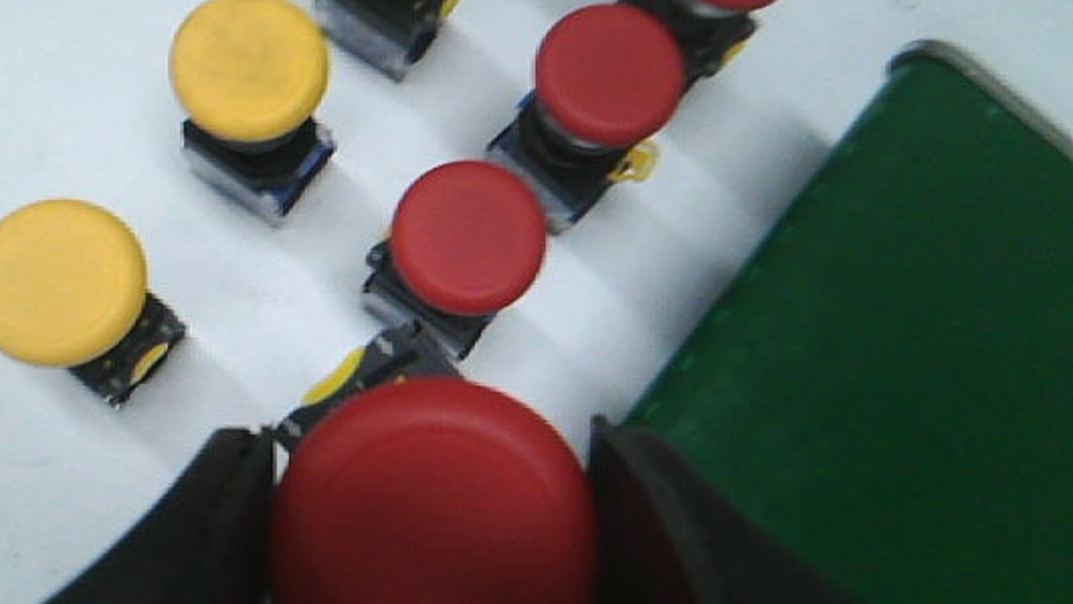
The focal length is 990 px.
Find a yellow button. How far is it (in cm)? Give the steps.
Pixel: (59, 271)
Opposite edges: (57, 200), (57, 364)
Apparent size = 364 - 200 = 164 px
Real size ≈ 3.7 cm
Distance = focal length × real size / apparent size = 990 × 3.7 / 164 = 22.3 cm
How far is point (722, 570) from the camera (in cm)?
8.5
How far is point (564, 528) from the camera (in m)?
0.110
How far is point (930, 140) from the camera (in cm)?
26.2
